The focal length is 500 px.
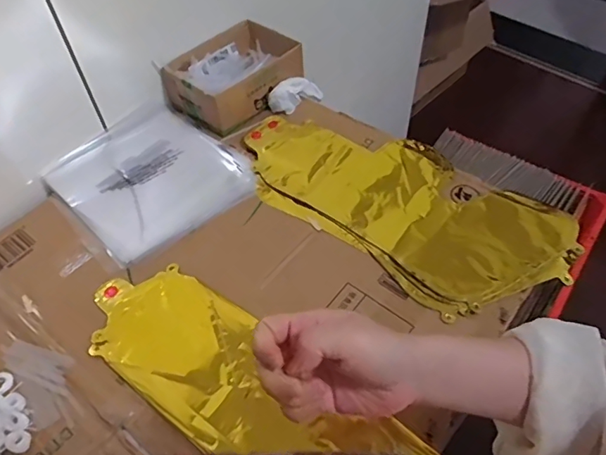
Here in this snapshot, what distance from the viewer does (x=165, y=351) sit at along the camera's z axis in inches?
20.56

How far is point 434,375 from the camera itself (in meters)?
0.325

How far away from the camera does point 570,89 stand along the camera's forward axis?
229.0 centimetres

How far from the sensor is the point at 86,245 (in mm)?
622

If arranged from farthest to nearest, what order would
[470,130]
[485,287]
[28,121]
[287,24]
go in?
1. [470,130]
2. [287,24]
3. [28,121]
4. [485,287]

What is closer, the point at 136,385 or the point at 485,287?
the point at 136,385

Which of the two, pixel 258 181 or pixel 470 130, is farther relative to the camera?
pixel 470 130

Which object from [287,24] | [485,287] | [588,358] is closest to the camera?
[588,358]

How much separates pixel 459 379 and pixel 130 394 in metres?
0.336

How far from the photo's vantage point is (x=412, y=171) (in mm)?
684

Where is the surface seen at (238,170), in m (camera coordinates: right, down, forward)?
(-0.090, -0.080, 0.694)

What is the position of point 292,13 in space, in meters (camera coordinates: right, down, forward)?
(-0.031, -0.622, 1.440)

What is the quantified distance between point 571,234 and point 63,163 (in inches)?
27.19

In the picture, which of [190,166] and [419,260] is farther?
[190,166]

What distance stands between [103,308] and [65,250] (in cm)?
10.9

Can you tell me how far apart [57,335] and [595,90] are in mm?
2467

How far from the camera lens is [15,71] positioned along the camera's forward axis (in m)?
0.622

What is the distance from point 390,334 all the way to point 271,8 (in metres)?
1.330

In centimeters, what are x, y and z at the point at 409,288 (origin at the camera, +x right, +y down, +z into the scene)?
(12.5, 7.1, 58.1)

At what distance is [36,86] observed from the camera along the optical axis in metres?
0.646

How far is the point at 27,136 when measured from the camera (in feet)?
2.141

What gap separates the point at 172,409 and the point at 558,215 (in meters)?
0.531

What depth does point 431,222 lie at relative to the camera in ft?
2.058
